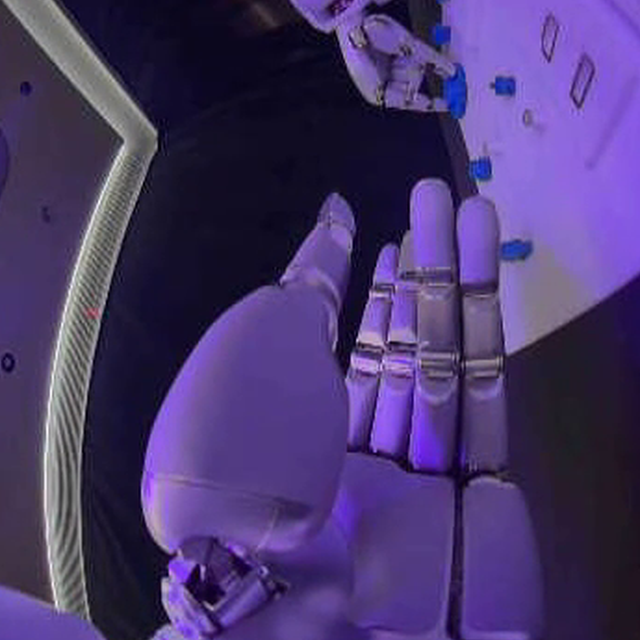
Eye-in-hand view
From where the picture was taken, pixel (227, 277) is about 35.2 inches away.
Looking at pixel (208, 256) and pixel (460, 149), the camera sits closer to pixel (460, 149).
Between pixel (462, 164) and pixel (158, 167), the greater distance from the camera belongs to pixel (158, 167).
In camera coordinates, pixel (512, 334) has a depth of 8.0 inches.
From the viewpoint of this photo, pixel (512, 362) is 8.1 inches away.
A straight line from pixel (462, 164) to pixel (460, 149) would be 0.7 inches long.
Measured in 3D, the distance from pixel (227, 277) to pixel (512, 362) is 35.0 inches.
